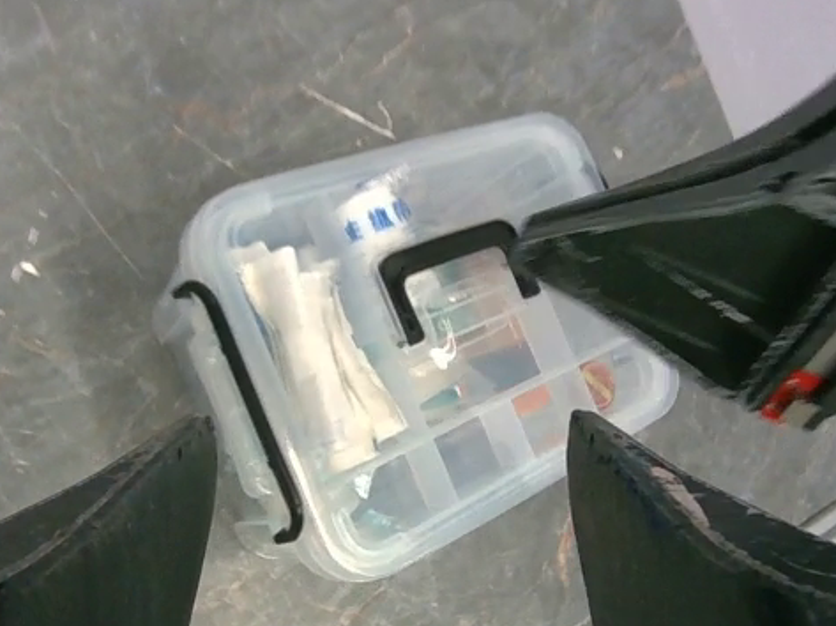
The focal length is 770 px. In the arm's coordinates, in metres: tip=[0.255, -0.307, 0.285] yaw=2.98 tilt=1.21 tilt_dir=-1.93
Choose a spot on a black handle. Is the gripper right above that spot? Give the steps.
Black handle: at (456, 241)
Going straight down, the gripper lands at: (148, 509)
Error right in the image ≈ 0.102 m
Error up in the image ≈ 0.112 m
Image right, in the arm's axes = (cos(yaw), sin(yaw)) = (cos(2.98), sin(2.98)) = (-0.987, 0.161)
Image up, in the arm's axes = (-sin(yaw), cos(yaw)) = (-0.161, -0.987)
Move = error right * image right + error up * image up = 0.102 * (-0.987, 0.161) + 0.112 * (-0.161, -0.987) = (-0.119, -0.094) m
New position = tip + move = (0.255, -0.307) + (-0.119, -0.094) = (0.136, -0.401) m
Distance to move = sqrt((-0.119)^2 + (-0.094)^2) = 0.152 m
Lined up (within 0.02 m)? 0.152 >= 0.02, so no
